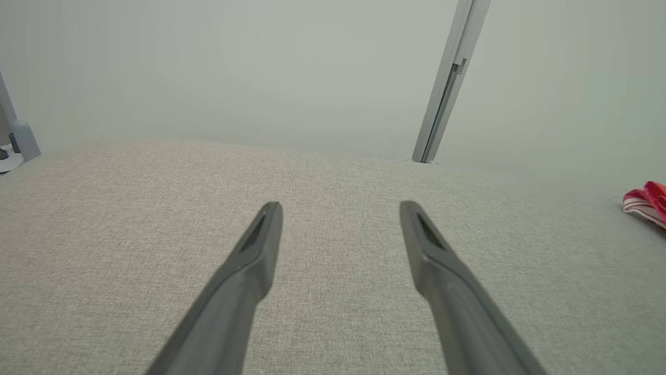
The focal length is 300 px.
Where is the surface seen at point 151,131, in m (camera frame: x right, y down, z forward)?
(-0.432, -0.134, 0.723)

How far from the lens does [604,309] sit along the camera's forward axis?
238 mm

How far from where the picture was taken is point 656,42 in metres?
0.628

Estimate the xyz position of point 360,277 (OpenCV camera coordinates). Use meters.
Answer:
(0.023, 0.074, 0.242)

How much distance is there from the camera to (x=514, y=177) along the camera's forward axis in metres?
0.468

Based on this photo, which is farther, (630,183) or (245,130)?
(630,183)

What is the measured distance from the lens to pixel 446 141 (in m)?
0.777

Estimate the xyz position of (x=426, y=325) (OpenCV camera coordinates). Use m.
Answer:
(0.069, 0.101, 0.211)

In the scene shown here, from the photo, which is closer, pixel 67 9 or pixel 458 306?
pixel 458 306

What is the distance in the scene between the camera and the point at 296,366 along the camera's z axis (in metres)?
0.181

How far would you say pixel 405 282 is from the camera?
9.51 inches

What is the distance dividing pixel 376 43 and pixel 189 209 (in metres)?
0.534

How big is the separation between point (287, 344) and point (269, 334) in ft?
0.047

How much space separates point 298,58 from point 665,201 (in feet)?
2.202

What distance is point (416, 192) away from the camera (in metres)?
0.370

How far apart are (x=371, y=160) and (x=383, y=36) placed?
34.3 centimetres

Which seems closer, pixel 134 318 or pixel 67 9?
pixel 134 318

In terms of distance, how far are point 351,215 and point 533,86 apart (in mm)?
667

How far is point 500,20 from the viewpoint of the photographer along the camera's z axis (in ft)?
2.029

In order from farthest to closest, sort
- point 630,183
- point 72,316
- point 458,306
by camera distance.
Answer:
point 630,183 > point 72,316 > point 458,306

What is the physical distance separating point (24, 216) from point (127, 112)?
511 millimetres

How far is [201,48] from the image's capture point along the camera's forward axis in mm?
631

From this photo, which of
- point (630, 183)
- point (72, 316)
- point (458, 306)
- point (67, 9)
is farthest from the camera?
point (630, 183)
